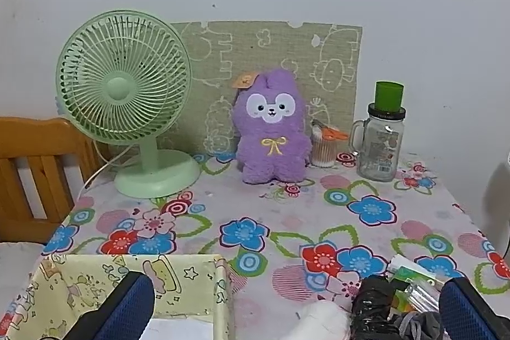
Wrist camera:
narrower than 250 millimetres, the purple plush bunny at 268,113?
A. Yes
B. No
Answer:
A. Yes
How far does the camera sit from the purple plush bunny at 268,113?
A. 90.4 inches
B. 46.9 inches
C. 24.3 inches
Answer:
C. 24.3 inches
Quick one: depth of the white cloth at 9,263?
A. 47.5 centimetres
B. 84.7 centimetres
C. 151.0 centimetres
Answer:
A. 47.5 centimetres
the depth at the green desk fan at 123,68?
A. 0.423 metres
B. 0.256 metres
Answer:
A. 0.423 metres
